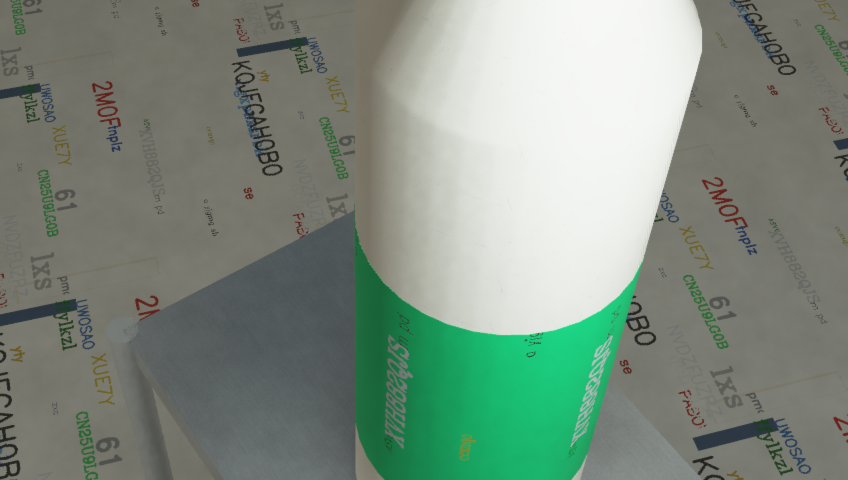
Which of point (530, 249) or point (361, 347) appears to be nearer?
point (530, 249)

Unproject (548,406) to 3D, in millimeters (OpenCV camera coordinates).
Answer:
(38, 51, 404)

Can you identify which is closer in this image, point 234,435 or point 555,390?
point 555,390

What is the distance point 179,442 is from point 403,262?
0.81 m

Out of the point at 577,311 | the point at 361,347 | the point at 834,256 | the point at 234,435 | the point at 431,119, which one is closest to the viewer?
the point at 431,119

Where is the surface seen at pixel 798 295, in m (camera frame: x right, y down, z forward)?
(0.356, 0.053, 1.253)

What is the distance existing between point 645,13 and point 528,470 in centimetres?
18.5

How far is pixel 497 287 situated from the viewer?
35.0 cm

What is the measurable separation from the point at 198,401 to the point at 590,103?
0.28 meters

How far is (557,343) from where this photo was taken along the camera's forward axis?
1.231ft

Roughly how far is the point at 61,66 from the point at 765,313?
30.23 inches

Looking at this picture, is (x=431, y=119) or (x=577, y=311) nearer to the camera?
(x=431, y=119)

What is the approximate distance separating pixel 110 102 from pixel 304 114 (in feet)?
0.66

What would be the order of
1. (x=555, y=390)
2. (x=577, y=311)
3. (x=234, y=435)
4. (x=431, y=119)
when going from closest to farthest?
(x=431, y=119) → (x=577, y=311) → (x=555, y=390) → (x=234, y=435)

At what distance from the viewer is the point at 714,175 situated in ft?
4.40

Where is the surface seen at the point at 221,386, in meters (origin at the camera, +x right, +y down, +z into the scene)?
(-0.082, 0.059, 0.533)

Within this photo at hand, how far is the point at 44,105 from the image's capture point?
4.475ft

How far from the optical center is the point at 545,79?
29.9 cm

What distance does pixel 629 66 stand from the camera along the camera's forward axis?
11.97 inches

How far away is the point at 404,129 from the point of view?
0.32 meters

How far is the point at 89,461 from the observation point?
1115mm

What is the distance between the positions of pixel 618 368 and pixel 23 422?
1.728ft

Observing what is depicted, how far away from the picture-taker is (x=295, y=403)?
0.53 meters
